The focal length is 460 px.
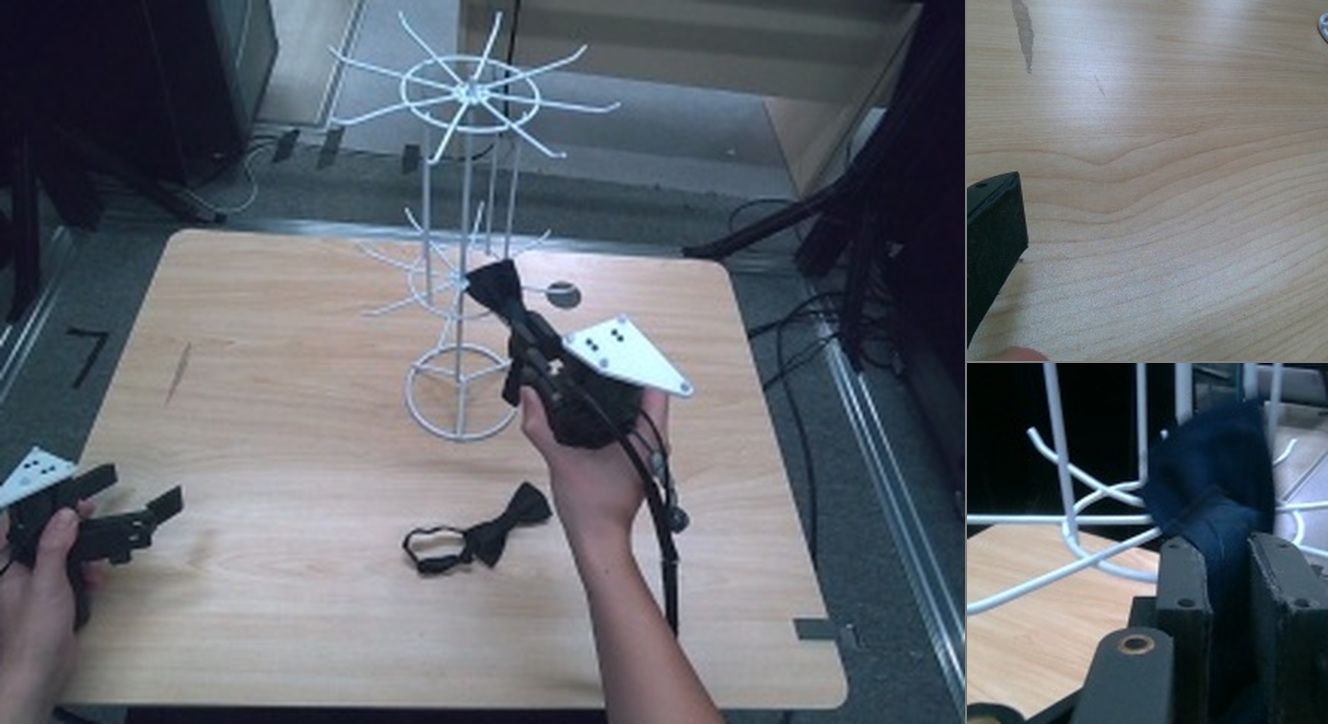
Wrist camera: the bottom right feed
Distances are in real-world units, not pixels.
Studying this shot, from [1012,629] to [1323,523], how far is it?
1.710 metres

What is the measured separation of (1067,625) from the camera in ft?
1.482

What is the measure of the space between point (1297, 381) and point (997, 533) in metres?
2.658

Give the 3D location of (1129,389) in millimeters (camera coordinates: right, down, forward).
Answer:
(-47, -432, 1308)

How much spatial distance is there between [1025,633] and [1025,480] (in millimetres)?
1139

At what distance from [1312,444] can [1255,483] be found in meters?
2.838

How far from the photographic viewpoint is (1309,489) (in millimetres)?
2205

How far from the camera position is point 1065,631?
0.444 m

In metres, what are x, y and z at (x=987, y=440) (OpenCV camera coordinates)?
(-0.450, -0.293, 1.358)

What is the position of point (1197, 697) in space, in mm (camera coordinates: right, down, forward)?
(9, 26, 78)

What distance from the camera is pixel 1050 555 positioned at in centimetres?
56.5

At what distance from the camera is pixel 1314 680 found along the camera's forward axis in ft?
0.248

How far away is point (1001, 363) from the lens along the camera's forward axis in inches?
52.43

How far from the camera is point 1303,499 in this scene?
6.893ft

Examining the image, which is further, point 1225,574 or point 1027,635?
point 1027,635

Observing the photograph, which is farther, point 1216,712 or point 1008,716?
point 1216,712

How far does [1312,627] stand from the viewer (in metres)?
0.074

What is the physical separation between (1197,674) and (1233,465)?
3.31 inches

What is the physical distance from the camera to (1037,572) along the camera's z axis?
53.2cm

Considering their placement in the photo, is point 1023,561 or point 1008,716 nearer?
point 1008,716

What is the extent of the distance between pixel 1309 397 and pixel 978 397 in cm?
223.5

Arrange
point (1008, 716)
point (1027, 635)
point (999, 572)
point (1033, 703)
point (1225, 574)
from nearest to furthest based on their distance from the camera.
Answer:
point (1008, 716)
point (1225, 574)
point (1033, 703)
point (1027, 635)
point (999, 572)

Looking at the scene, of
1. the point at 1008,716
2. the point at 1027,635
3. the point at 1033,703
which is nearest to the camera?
the point at 1008,716
